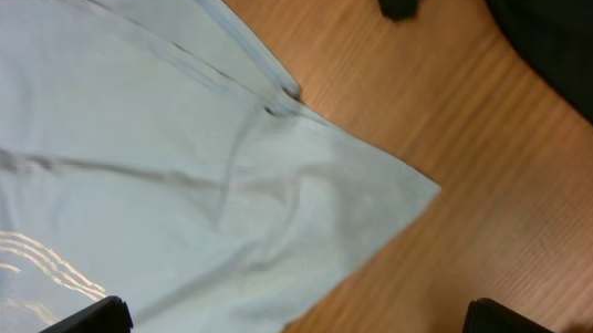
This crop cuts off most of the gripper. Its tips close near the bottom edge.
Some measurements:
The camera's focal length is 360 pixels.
Work out how far left or right the fabric at (156, 186) is from the claw. Measure in cm. Round it. Answer: left by 13
Robot self-check: advance 50 cm in gripper direction; still short of the fabric at (156, 186)? Answer: nope
